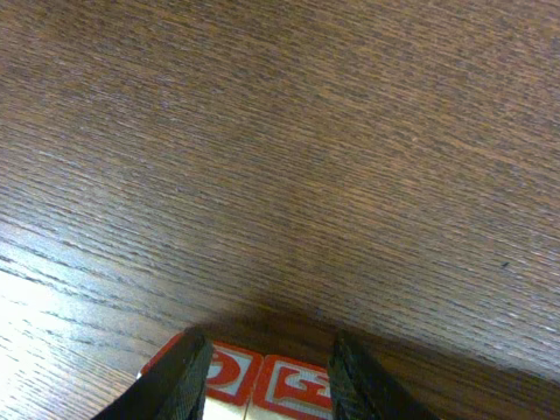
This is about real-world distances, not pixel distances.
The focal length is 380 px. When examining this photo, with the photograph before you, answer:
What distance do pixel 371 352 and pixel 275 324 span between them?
3.0 cm

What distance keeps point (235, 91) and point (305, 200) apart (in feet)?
0.13

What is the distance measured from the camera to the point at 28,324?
0.13m

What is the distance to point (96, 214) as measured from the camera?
126 millimetres

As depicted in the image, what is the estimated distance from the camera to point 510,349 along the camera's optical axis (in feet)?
0.37

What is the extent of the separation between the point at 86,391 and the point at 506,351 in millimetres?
138

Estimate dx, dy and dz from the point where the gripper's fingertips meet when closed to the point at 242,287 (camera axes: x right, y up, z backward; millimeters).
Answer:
(-8, 10, -26)

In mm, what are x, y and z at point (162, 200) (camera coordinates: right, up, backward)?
(-38, 3, -122)

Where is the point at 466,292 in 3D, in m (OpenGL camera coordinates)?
(0.054, -0.024, -0.112)

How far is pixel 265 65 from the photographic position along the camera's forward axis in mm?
115

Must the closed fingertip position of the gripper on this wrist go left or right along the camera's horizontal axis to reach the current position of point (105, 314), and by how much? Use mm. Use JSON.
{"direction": "left", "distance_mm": 56}

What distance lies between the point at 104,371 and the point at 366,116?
12.2 cm

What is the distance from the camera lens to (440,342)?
0.375ft

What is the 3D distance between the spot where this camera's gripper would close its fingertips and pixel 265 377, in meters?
0.02

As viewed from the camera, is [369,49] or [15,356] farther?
[15,356]

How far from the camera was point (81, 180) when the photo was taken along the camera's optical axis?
125 mm

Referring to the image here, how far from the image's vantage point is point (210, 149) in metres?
0.12

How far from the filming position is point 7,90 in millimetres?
127

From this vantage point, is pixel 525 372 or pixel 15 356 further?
pixel 15 356

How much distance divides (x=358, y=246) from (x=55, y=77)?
0.376 ft

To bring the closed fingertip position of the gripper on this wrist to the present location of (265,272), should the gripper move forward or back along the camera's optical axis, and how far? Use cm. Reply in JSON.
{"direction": "forward", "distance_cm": 2.5}

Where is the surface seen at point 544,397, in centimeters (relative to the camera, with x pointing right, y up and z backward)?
(7.6, -5.4, -11.2)

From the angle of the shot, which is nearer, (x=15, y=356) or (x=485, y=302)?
(x=485, y=302)

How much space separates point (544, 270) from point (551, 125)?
0.04 m

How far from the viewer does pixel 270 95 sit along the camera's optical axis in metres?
0.12
